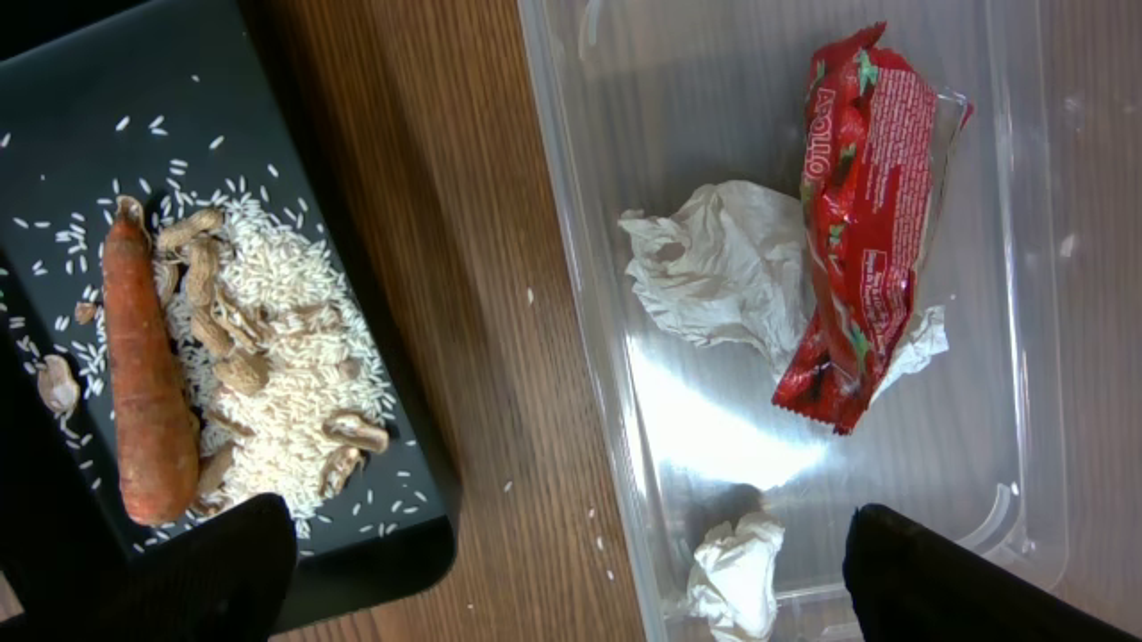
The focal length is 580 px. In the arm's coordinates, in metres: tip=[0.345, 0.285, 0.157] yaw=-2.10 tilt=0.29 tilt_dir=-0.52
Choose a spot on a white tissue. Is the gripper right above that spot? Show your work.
White tissue: at (732, 598)
Going straight down, the gripper lands at: (572, 338)
Offset right in the picture ≈ 0.067 m
Offset up in the picture ≈ -0.103 m
Picture right, in the arm's axes = (cos(yaw), sin(yaw)) = (cos(-2.10), sin(-2.10)) = (-0.505, -0.863)
Picture up, in the arm's axes = (-sin(yaw), cos(yaw)) = (0.863, -0.505)
Move = offset right × picture right + offset up × picture up = 0.067 × (-0.505, -0.863) + (-0.103) × (0.863, -0.505) = (-0.123, -0.006) m
Goal = tip + move = (0.345, 0.285) + (-0.123, -0.006) = (0.222, 0.279) m
Distance to move = √((-0.123)² + (-0.006)²) = 0.123 m
Lined up (within 0.02 m)? 0.123 ≥ 0.02, so no
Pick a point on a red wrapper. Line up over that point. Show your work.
Red wrapper: at (882, 125)
Going straight down, the gripper lands at: (572, 338)
Offset right in the picture ≈ 0.103 m
Offset up in the picture ≈ 0.083 m
Picture right, in the arm's axes = (cos(yaw), sin(yaw)) = (cos(-2.10), sin(-2.10)) = (-0.505, -0.863)
Picture up, in the arm's axes = (-sin(yaw), cos(yaw)) = (0.863, -0.505)
Move = offset right × picture right + offset up × picture up = 0.103 × (-0.505, -0.863) + 0.083 × (0.863, -0.505) = (0.020, -0.131) m
Goal = tip + move = (0.345, 0.285) + (0.020, -0.131) = (0.365, 0.154) m
Distance to move = √(0.020² + (-0.131)²) = 0.133 m
Already lined up (within 0.02 m)? 0.133 ≥ 0.02, so no
